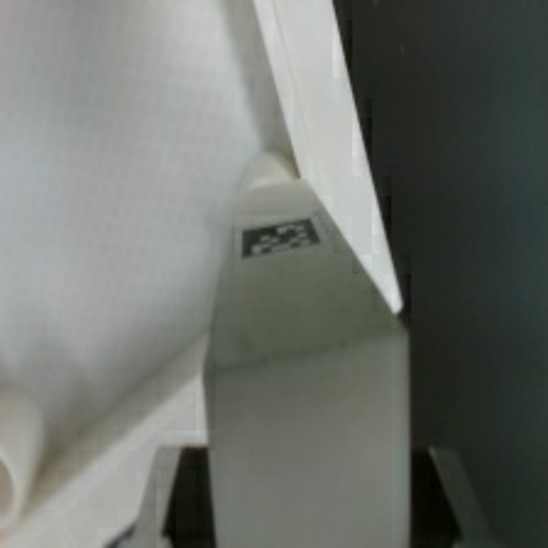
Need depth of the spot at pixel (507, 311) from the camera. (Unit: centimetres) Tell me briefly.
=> Around 21.8 cm.
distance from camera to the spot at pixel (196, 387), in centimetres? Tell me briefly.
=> Maybe 18.9 cm.
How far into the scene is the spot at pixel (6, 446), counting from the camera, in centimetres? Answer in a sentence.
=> It's about 19.5 cm away.
